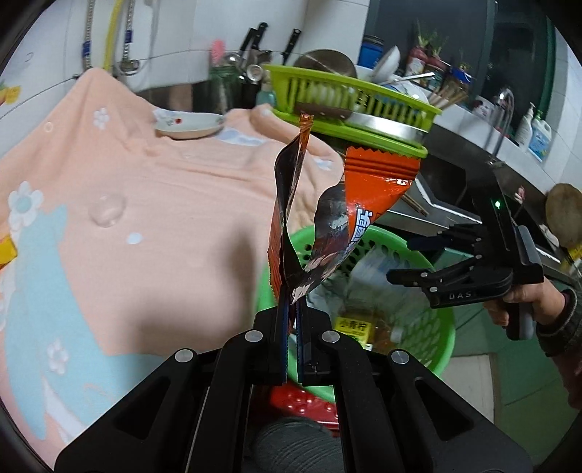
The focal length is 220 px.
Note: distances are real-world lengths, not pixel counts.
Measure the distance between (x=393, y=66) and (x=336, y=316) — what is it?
0.592 meters

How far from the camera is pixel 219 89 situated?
0.545 metres

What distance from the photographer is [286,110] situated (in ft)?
1.509

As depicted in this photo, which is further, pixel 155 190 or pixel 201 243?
pixel 155 190

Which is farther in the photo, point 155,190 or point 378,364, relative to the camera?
point 155,190

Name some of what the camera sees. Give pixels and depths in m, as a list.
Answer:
- orange snack wrapper (367, 204): 0.096 m
- green basket (442, 349): 0.205 m
- yellow-labelled pack (351, 324): 0.298 m

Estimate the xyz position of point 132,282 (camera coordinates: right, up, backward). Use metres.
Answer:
(-0.158, -0.048, -0.178)

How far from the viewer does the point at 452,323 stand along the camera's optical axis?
0.226 m

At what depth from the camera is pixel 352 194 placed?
0.095 meters

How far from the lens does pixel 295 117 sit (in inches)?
17.78

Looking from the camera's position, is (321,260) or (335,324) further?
(335,324)

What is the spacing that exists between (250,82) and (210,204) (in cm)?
49.2

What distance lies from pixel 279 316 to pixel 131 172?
15.07 inches

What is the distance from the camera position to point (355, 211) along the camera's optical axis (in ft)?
0.315

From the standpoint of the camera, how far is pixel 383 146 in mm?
469

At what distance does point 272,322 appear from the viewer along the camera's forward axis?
88 millimetres

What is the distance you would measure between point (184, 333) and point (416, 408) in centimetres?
17.3

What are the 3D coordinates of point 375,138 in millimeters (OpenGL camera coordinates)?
(187, 217, -449)
